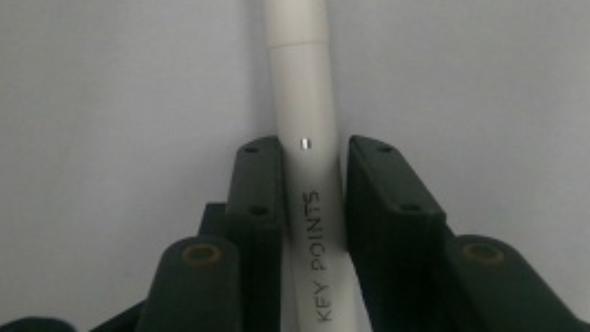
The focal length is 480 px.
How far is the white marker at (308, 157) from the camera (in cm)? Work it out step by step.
Actual size ≈ 1.0 cm
Edge pixels: (283, 160), (338, 154)
Size in pixels = √((338 − 283)² + (160 − 154)²) = 55 px
Depth = focal length × actual size / size in pixels = 480 × 1.0 / 55 = 8.7 cm
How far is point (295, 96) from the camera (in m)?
0.09
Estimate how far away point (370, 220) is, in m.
0.08
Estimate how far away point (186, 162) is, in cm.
10.8
